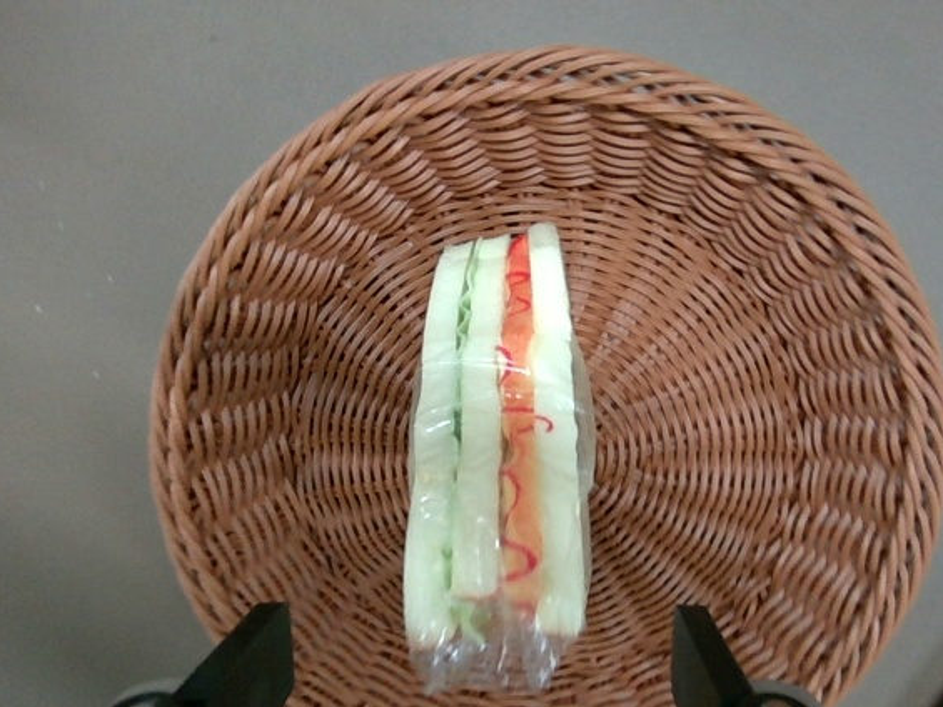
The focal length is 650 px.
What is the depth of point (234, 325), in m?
0.238
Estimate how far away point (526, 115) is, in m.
0.222
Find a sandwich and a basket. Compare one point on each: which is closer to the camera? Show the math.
Sandwich: at (498, 451), depth: about 18.4 cm
Basket: at (780, 334), depth: about 26.8 cm
Comparison: 18.4 < 26.8
Closer to the camera: sandwich
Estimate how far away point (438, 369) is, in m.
0.201
